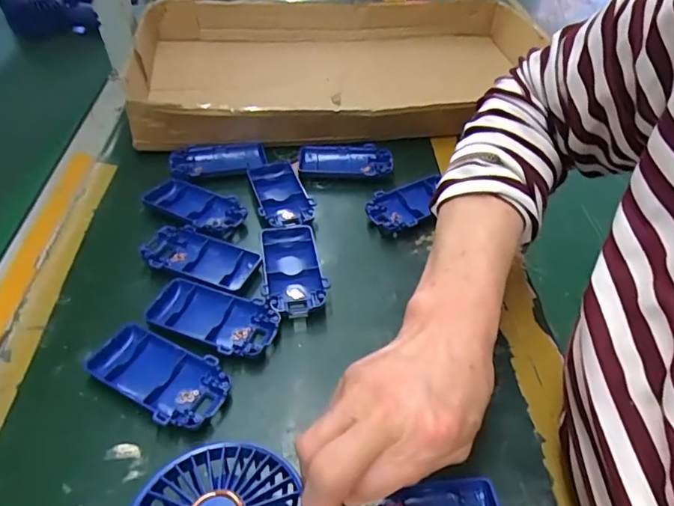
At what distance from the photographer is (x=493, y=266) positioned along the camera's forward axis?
0.293 m

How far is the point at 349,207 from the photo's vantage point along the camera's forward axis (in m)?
0.497

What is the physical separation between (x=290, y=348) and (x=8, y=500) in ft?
0.605

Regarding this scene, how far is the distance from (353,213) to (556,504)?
11.59 inches

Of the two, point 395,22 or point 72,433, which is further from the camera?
point 395,22

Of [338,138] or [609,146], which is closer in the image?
[609,146]

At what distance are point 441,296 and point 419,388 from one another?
0.068 metres

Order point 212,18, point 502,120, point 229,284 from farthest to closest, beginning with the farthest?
point 212,18, point 229,284, point 502,120

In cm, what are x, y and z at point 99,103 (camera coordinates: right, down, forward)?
(-29.8, -18.8, 62.8)

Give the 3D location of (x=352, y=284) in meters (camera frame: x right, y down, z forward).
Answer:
(0.012, 0.026, 0.407)

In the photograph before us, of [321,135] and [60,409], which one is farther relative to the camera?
[321,135]

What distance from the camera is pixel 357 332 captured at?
37.2 cm

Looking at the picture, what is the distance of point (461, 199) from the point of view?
0.319m

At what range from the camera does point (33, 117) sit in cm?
90.4

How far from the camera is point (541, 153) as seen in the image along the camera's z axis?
0.334 meters

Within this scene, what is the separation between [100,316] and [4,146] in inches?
29.96

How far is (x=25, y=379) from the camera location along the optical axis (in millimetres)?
335

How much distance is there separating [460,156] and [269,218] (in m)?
0.181

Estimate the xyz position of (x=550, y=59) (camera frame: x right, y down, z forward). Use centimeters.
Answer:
(13.7, -12.4, 32.1)

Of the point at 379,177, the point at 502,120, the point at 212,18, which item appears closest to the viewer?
the point at 502,120

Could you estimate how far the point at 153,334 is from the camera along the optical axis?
35.1cm

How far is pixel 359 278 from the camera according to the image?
41.4 centimetres

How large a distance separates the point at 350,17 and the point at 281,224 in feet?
1.505
